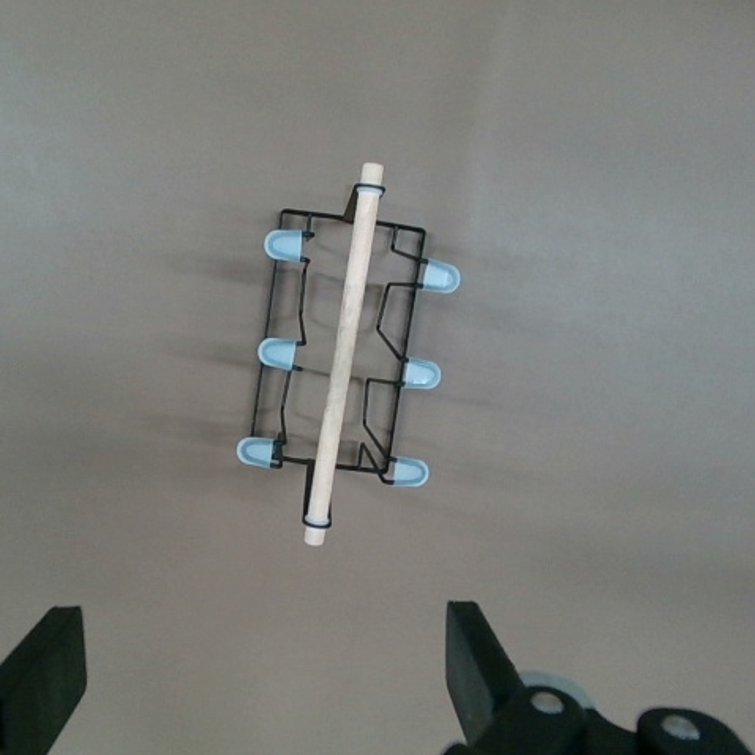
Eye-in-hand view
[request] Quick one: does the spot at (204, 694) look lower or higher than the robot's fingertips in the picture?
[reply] lower
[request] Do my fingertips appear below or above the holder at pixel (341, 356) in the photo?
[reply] below
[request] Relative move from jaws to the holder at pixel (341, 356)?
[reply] 3.3 centimetres to the right, then 5.8 centimetres up, then 24.8 centimetres forward
